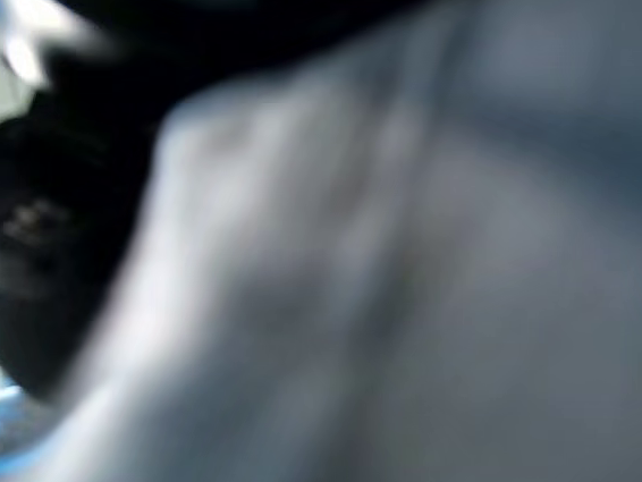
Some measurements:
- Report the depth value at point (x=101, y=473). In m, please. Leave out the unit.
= 0.038
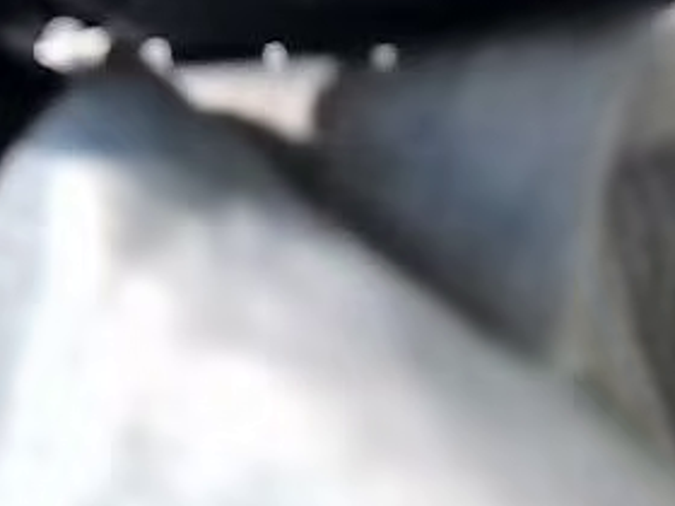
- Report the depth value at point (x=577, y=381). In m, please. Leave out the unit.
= 0.059
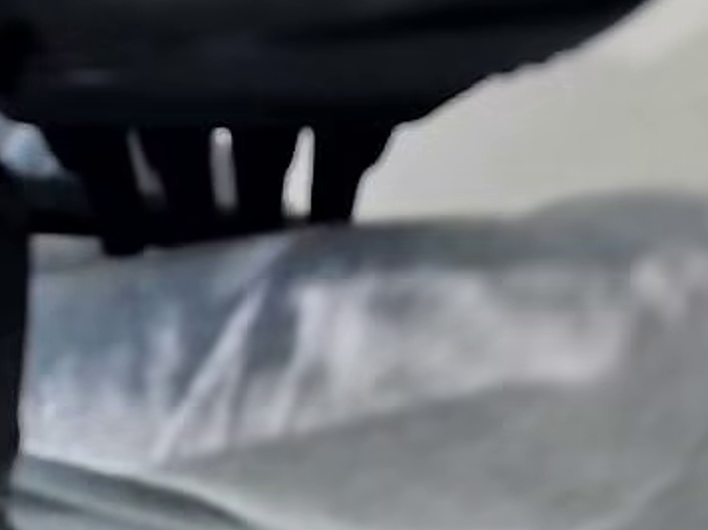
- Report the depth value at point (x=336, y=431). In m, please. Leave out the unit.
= 0.092
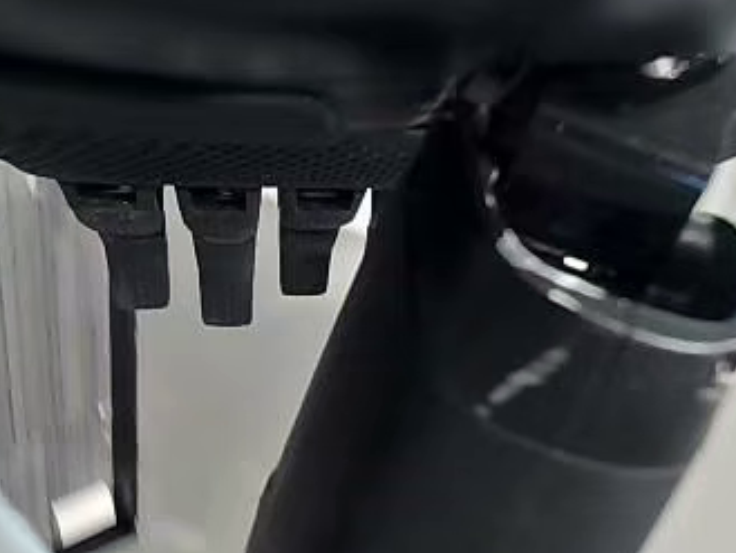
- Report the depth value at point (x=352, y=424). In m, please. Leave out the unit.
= 0.067
